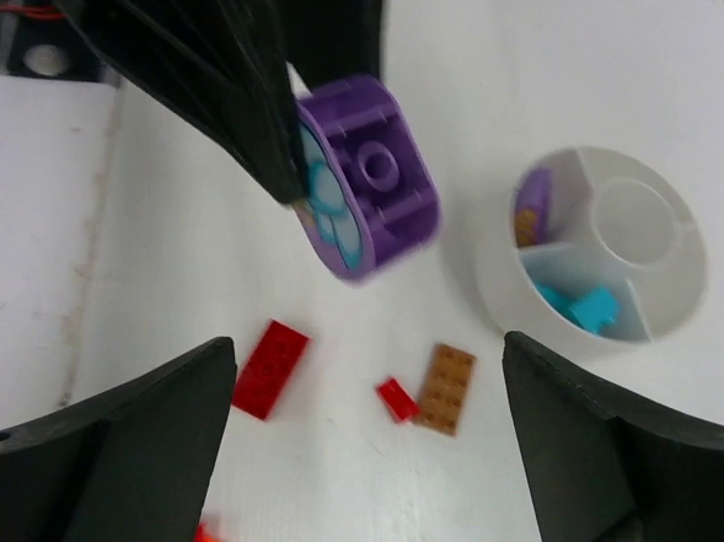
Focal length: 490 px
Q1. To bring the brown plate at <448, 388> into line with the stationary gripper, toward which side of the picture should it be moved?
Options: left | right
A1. left

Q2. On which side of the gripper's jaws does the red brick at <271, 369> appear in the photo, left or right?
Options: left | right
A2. left

